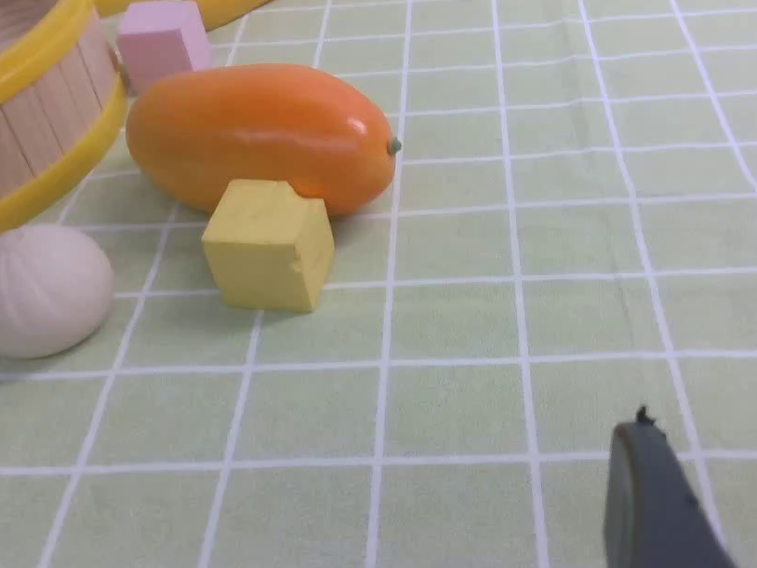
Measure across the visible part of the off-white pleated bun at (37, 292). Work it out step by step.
Real size: about 4.9 cm
Edge pixels: (13, 229), (61, 351)
Size in the image = sqrt((61 - 13)^2 + (351 - 229)^2) = 131 px
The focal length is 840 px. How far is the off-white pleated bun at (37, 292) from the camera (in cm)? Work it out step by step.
Distance = focal length * real size / size in the image = 840 * 4.9 / 131 = 31.4 cm
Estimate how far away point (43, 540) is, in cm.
27.4
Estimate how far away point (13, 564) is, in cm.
26.9
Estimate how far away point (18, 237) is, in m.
0.32
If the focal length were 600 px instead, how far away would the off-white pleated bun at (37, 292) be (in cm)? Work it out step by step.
Distance = focal length * real size / size in the image = 600 * 4.9 / 131 = 22.4 cm
